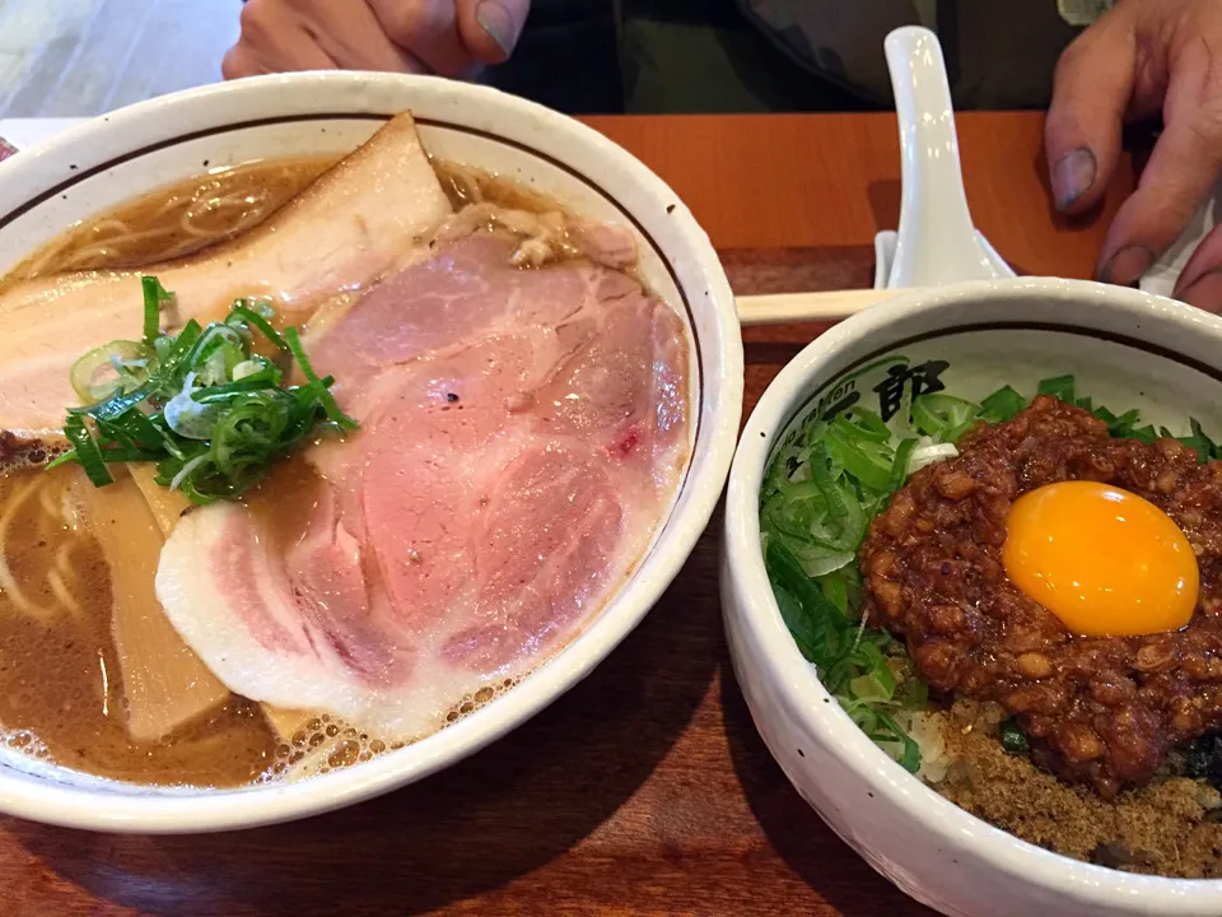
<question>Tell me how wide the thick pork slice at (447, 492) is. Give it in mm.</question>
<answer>approx. 85 mm</answer>
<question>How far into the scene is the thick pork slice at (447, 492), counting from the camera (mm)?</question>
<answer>approx. 266 mm</answer>
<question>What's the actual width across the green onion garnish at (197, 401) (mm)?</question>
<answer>approx. 59 mm</answer>
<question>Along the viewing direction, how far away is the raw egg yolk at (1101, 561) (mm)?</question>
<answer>approx. 236 mm</answer>
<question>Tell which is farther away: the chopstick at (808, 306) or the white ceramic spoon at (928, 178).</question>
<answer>the white ceramic spoon</answer>
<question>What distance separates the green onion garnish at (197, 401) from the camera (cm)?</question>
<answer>approx. 25.8 cm</answer>
